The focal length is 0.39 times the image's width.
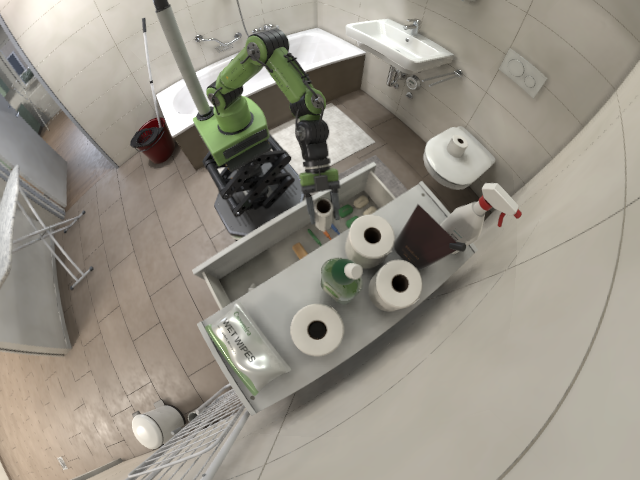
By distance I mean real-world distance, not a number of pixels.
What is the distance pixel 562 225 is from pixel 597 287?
272mm

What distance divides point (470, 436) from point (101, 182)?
2905 mm

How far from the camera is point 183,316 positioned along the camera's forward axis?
4.518ft

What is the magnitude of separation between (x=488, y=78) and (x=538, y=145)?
492mm

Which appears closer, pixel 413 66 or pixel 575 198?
pixel 575 198

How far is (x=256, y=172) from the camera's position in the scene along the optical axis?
1116 millimetres

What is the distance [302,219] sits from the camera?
0.893m

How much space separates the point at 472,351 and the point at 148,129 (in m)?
2.324

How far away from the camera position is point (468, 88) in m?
1.197

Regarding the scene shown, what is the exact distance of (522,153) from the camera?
3.704 ft

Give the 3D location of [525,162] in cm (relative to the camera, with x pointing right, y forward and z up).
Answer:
(128.3, 114.2, 48.4)

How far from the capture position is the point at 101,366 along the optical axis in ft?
3.946

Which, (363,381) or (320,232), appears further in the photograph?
(320,232)

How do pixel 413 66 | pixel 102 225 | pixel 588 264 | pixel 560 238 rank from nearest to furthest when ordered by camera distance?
pixel 588 264 < pixel 560 238 < pixel 413 66 < pixel 102 225

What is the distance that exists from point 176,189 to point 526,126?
95.92 inches

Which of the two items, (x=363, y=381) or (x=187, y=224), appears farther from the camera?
(x=187, y=224)

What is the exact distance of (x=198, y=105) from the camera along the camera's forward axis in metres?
0.825

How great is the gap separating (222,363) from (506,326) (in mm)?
605

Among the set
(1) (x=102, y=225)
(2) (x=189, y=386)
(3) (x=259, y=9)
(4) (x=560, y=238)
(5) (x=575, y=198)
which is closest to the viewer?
(4) (x=560, y=238)

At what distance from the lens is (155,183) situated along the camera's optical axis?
1.732 meters

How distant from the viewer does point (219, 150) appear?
2.712 feet

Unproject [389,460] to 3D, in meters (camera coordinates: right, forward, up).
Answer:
(0.068, 0.172, -0.216)

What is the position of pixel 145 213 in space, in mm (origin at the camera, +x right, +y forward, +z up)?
(-1374, 1636, 209)
